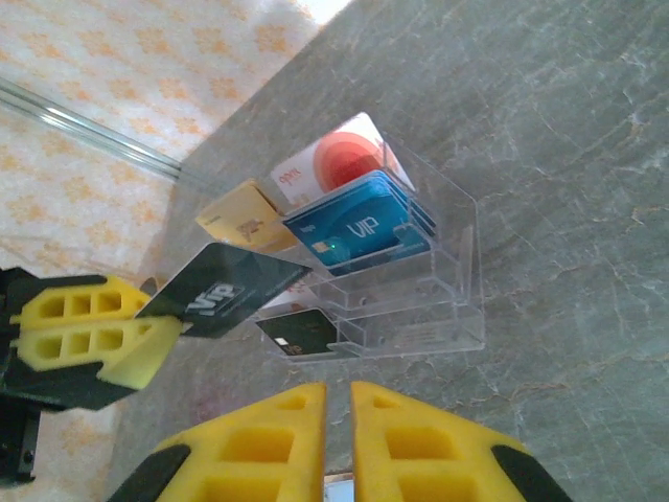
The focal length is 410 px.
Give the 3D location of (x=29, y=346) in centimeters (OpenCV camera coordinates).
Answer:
(-13.2, 4.2, 17.2)

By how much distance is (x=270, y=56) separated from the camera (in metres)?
0.63

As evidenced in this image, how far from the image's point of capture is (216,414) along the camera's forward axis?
44.4cm

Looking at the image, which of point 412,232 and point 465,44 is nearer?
point 412,232

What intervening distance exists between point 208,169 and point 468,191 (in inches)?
21.47

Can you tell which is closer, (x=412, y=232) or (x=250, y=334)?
(x=412, y=232)

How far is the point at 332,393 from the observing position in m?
0.33

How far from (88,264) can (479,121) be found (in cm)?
74.8

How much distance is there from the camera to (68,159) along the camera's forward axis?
0.78 m

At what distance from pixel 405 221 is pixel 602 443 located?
5.66 inches

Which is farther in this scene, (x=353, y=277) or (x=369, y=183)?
(x=353, y=277)

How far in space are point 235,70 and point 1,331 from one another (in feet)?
1.92

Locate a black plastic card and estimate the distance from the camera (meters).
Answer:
(235, 290), 0.190 meters

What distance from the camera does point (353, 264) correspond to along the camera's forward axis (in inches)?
10.90

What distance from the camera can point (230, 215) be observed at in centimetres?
32.3

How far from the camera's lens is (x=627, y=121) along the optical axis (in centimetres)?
22.8

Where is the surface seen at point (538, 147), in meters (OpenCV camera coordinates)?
(0.130, -0.065, 0.263)

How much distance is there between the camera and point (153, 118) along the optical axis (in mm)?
783
